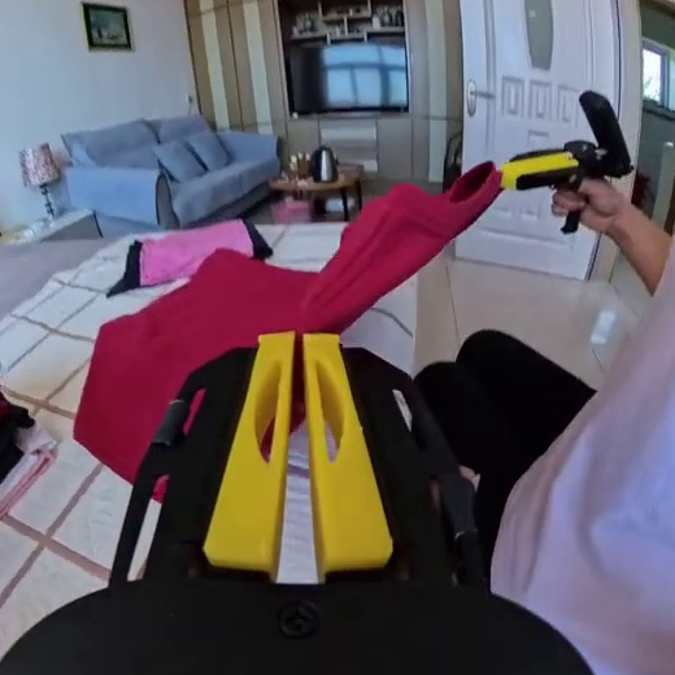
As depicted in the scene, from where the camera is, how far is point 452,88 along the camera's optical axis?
10.081ft

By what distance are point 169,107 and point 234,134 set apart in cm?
73.8

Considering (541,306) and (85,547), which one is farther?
(541,306)

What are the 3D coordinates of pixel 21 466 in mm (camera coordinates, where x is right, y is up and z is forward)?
(-397, -168, 331)

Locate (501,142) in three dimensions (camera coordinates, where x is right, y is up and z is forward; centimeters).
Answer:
(99.7, 112.9, 187.6)

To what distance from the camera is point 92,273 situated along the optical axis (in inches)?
36.09

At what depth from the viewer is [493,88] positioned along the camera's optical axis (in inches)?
67.60

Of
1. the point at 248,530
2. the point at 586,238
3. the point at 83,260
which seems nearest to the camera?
the point at 248,530

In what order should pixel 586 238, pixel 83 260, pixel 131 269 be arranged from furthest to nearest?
pixel 586 238 > pixel 83 260 > pixel 131 269

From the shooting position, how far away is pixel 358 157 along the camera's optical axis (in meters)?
3.63

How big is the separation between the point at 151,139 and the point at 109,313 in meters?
2.60

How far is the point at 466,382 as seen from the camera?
62.5cm

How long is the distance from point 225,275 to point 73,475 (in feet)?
1.71

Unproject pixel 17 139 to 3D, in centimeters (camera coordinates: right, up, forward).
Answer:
(-202.9, 133.2, 155.5)

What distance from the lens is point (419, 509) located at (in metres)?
0.07

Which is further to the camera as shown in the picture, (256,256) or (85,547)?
(256,256)

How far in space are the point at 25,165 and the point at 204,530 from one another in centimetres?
267.0

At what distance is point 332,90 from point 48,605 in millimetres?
4245

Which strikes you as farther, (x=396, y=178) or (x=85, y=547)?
(x=396, y=178)

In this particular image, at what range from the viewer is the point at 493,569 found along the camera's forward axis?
35.2cm

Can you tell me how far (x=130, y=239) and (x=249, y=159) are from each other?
2618 millimetres

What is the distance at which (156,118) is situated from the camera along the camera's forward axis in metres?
2.83

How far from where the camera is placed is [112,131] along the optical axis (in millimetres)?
2147
